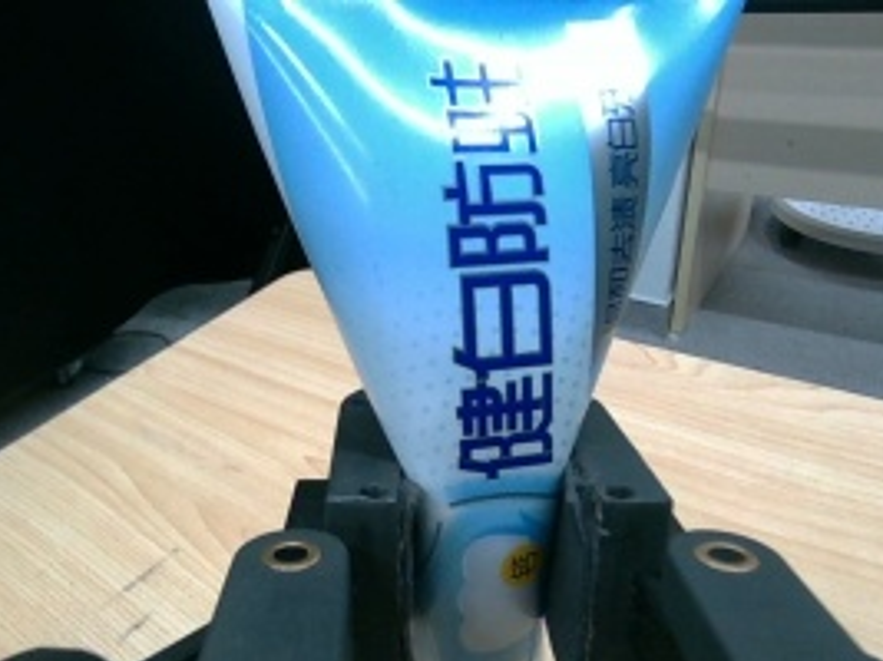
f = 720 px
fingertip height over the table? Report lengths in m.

0.164

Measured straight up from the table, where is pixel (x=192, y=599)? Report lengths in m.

0.000

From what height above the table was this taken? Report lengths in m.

0.233

